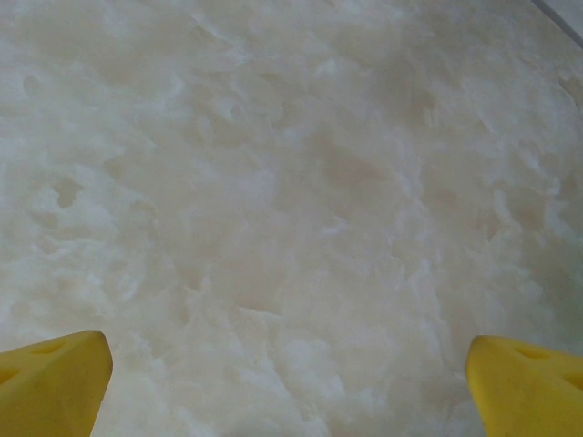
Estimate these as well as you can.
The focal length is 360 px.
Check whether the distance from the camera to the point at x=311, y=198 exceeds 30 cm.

no

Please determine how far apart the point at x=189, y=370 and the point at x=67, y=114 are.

approx. 13.6 cm

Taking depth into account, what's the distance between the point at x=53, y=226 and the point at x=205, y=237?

approx. 6.7 cm

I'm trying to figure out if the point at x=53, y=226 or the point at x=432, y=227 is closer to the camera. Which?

the point at x=53, y=226

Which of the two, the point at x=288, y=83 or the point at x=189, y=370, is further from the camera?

the point at x=288, y=83

